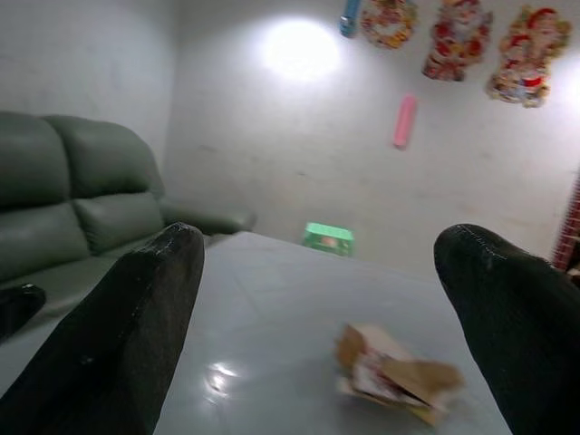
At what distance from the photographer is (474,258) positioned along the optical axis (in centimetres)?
8.2

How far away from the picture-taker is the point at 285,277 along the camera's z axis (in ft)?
2.582

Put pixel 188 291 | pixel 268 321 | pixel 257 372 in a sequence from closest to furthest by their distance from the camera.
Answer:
pixel 188 291, pixel 257 372, pixel 268 321

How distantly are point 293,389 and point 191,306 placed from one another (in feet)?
1.164

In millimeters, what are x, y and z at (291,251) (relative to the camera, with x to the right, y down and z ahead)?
(5, 94, 926)

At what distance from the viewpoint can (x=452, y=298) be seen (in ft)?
0.314

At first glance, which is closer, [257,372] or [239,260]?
[257,372]

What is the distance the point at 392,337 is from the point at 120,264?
55.9 centimetres

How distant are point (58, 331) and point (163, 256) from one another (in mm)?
23

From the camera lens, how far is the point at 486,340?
0.078m

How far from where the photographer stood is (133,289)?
6.6 centimetres

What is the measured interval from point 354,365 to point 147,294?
1.326ft

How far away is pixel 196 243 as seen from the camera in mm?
95

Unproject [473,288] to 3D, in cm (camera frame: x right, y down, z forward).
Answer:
(4.1, 1.7, 8.1)

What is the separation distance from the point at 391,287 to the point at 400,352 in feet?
1.128

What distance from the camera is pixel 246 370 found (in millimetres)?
427

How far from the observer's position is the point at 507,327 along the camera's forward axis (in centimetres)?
7.1

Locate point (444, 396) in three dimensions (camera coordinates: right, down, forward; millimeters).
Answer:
(176, 207, 414)

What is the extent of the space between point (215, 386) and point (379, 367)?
0.620 ft

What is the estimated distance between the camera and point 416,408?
1.283 feet

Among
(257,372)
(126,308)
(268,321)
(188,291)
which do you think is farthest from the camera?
(268,321)

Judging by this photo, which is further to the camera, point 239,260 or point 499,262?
point 239,260

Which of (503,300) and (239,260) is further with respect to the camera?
(239,260)
